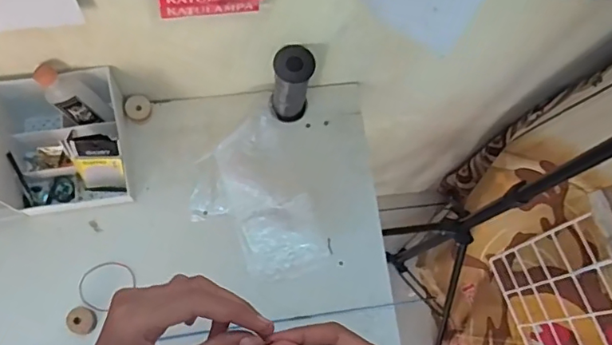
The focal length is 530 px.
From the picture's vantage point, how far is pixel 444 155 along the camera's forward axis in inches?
46.19

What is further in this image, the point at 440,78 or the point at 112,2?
the point at 440,78

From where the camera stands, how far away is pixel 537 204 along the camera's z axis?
960mm

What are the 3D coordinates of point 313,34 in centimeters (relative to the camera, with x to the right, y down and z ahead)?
(0.8, -15.8, 62.7)

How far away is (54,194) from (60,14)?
0.265 m

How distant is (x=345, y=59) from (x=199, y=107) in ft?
0.672

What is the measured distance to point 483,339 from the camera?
1121 mm

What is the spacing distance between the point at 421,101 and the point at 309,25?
33.1 centimetres

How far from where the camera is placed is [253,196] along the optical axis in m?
0.697

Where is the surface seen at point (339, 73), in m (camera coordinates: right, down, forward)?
(0.043, -0.131, 0.724)

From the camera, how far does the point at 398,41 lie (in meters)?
0.697

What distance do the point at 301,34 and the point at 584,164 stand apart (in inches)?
14.13

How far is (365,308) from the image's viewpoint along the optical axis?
2.167ft

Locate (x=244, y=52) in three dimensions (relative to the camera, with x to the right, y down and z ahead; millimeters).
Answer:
(-74, -141, 635)

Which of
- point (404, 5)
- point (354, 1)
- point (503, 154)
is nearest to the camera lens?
point (404, 5)

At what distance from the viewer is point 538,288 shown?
83.4cm

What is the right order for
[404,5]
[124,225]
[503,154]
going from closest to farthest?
[404,5] → [124,225] → [503,154]

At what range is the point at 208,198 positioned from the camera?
0.691 m

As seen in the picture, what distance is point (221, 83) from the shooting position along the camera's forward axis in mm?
700

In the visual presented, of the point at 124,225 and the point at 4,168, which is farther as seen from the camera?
the point at 124,225

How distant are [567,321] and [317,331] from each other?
57.3 centimetres

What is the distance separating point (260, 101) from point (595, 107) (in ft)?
1.468

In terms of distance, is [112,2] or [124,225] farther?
[124,225]
